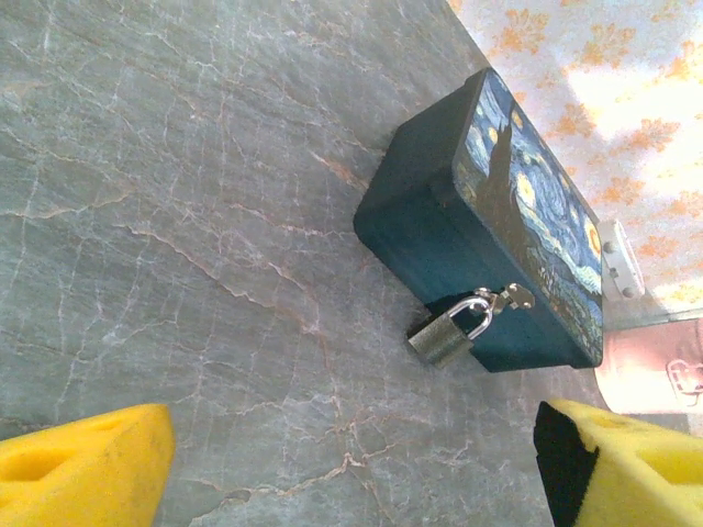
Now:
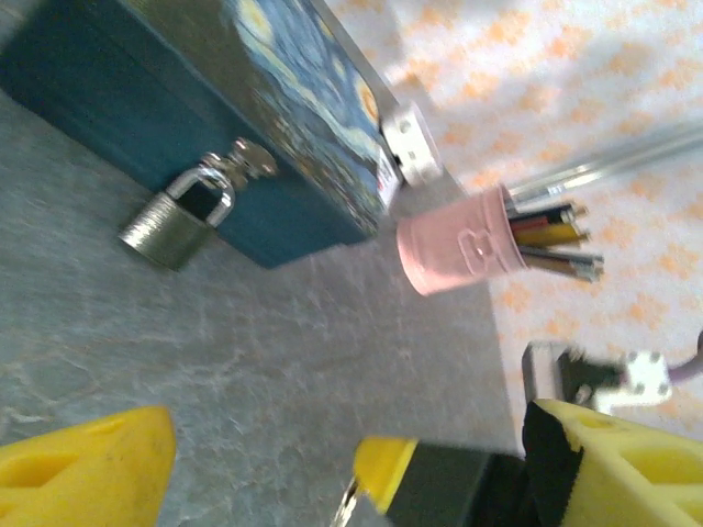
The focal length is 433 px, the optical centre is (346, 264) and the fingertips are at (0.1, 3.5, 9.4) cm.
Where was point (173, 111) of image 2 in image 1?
[469, 261]
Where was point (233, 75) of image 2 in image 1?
[516, 239]
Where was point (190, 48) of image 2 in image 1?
[495, 224]
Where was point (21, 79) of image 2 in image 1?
[372, 232]
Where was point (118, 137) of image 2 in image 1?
[419, 270]
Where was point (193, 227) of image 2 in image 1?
[460, 340]
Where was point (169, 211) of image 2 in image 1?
[447, 327]
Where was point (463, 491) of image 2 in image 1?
out of view
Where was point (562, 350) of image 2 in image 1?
out of view
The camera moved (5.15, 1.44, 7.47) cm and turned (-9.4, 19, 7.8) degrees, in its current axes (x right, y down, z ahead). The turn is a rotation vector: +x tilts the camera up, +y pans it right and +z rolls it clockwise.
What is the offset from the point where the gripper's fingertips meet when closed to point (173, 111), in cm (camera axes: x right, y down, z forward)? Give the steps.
In image 1: (469, 261)
Lens distortion: small
Corrected for the turn = (469, 261) rotated by (9.4, -19, -7.8) degrees = (317, 183)
Shift in x = 317 - 173 = 144 px
Pixels from centre = 317 - 346 = -29 px
Depth = (focal length * move right - pixels from centre * move ahead) / shift = (433 * 5.15 - (-29) * 7.47) / 144 = (2229.95 - (-216.63)) / 144 = 2446.58 / 144 = 17.0 cm
Right of the camera = (x - centre x) * depth / focal length = (173 - 346) * 17.0 / 433 = -6.8 cm
Down from the camera = (y - centre y) * depth / focal length = (111 - 264) * 17.0 / 433 = -6.0 cm
From the fingertips = (right, down, depth) - fingertips = (-6.8, -6.0, 17.0) - (0.1, 3.5, 9.4) = (-6.9, -9.5, 7.6) cm
Between the fingers? no
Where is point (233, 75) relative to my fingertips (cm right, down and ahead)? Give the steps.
In image 1: (516, 239)
Lens distortion: small
Corrected for the turn = (516, 239) rotated by (9.4, -19, -7.8) degrees = (357, 158)
Shift in x = 357 - 233 = 124 px
Pixels from centre = 357 - 346 = 11 px
Depth = (focal length * move right - pixels from centre * move ahead) / shift = (433 * 5.15 - 11 * 7.47) / 124 = (2229.95 - 82.17) / 124 = 2147.78 / 124 = 17.3 cm
Right of the camera = (x - centre x) * depth / focal length = (233 - 346) * 17.3 / 433 = -4.5 cm
Down from the camera = (y - centre y) * depth / focal length = (75 - 264) * 17.3 / 433 = -7.6 cm
From the fingertips = (right, down, depth) - fingertips = (-4.5, -7.6, 17.3) - (0.1, 3.5, 9.4) = (-4.6, -11.1, 7.9) cm
Between the fingers? no
